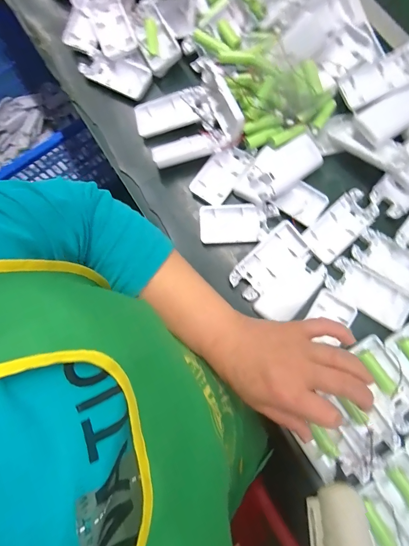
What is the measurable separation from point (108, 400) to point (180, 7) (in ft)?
1.522

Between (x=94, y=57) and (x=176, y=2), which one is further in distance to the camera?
(x=94, y=57)

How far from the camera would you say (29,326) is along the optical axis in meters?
0.203

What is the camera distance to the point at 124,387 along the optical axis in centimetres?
20.0

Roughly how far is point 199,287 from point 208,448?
14.0 centimetres

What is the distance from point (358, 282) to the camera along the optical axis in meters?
0.366

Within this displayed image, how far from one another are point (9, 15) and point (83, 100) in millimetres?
816

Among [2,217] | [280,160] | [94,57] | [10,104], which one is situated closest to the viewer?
[2,217]

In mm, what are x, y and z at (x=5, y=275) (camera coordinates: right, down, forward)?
(-122, 1, 199)

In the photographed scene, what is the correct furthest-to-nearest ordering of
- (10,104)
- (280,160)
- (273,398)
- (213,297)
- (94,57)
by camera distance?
1. (10,104)
2. (94,57)
3. (280,160)
4. (213,297)
5. (273,398)

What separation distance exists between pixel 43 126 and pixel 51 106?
0.266ft

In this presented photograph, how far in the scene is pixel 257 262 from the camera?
0.374 meters

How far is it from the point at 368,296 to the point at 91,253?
0.308m

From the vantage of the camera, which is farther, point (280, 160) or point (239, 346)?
point (280, 160)

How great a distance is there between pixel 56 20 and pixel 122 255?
40.6 centimetres

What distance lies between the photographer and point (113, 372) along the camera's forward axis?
0.650 feet

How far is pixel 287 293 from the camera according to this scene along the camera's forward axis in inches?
14.48

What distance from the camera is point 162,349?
0.879 feet

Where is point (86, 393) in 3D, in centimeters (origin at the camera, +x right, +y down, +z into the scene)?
(-6.9, 7.1, 19.5)

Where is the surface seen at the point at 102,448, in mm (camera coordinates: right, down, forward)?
(-57, 99, 188)

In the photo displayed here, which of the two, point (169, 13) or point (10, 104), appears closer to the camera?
point (169, 13)

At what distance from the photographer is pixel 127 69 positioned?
426 mm

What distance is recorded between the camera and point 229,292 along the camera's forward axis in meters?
0.389
